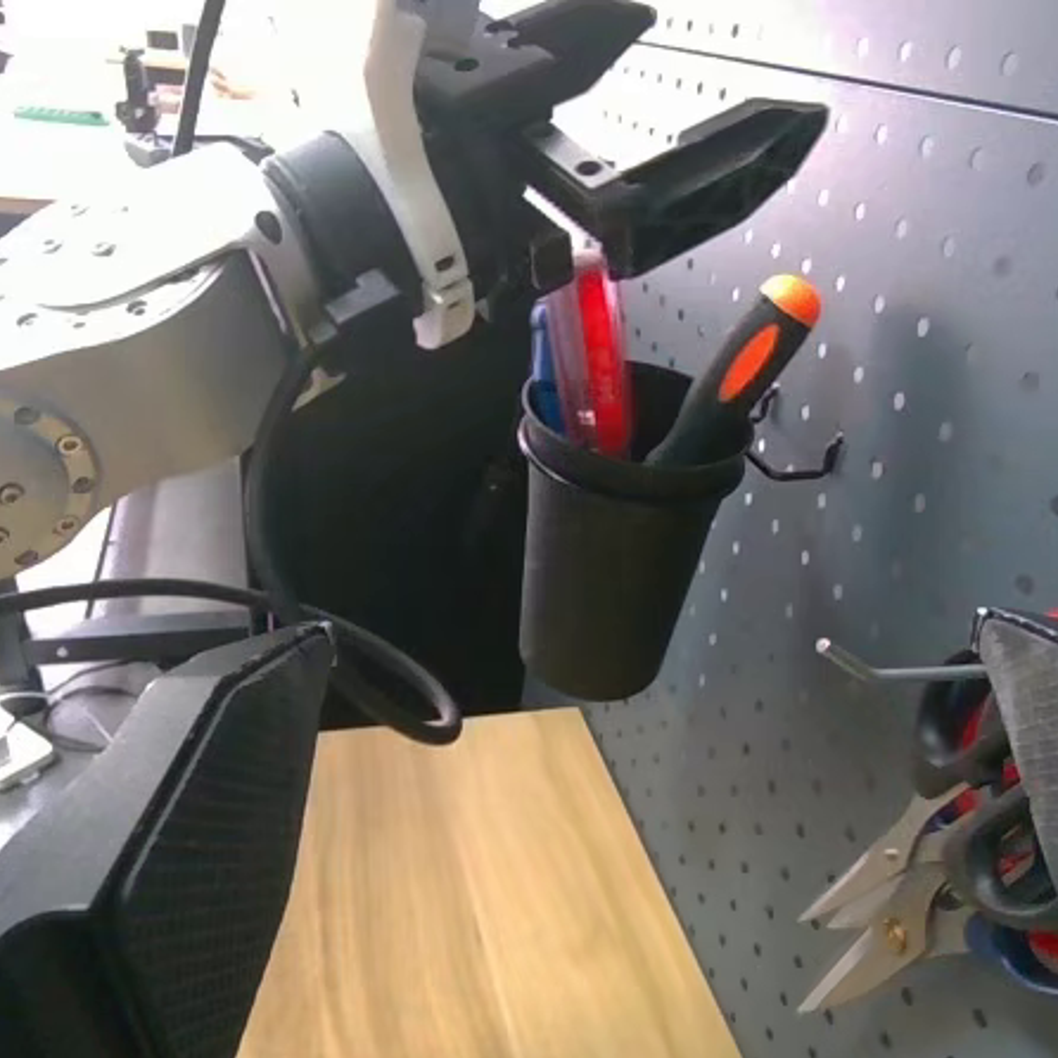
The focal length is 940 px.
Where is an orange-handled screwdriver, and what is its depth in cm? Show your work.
Position in the image: (781, 319)
Endpoints: (712, 361), (762, 393)
Span in the image = sqrt((762 - 712)^2 + (393 - 361)^2) = 59 px
Real span: about 2.0 cm
Depth = focal length * real span / span in the image = 940 * 2.0 / 59 = 31.9 cm
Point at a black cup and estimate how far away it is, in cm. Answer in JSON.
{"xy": [617, 527], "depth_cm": 31.9}
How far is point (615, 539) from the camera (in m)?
0.323
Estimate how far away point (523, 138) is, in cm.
22.1
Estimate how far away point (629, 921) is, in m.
0.468
